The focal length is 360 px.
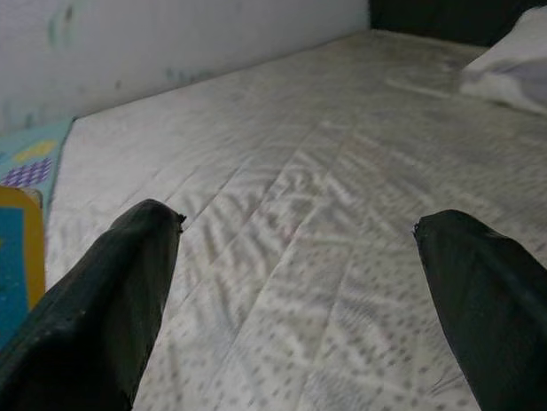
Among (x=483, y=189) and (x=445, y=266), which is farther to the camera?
(x=483, y=189)

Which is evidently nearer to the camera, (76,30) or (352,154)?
(352,154)

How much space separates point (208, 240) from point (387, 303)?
0.947 ft

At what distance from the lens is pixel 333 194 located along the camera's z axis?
2.005ft

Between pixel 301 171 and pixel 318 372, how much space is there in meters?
0.396

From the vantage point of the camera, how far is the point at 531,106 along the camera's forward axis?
28.23 inches

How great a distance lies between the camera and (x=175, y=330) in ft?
1.468

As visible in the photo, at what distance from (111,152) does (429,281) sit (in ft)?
3.148

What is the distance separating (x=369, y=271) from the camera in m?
0.465

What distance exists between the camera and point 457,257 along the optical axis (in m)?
0.083

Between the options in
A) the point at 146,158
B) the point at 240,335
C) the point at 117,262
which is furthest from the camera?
the point at 146,158

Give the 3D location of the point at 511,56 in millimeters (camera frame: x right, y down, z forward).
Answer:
(482, -301, 729)

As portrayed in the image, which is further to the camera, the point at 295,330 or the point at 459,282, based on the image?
the point at 295,330

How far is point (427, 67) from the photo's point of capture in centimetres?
103.2

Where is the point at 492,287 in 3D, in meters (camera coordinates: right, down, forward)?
(0.043, 0.016, 0.071)

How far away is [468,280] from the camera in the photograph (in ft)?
0.259

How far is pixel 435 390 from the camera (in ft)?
1.111

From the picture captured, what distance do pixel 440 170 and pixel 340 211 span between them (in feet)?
0.644

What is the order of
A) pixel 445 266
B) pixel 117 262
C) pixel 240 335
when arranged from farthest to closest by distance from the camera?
pixel 240 335 → pixel 445 266 → pixel 117 262

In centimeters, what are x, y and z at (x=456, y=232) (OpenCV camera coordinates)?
(4.3, 0.6, 8.5)

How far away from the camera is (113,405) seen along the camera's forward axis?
0.212ft

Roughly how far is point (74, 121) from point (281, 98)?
70.5 centimetres

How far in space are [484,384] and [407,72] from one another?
3.589ft
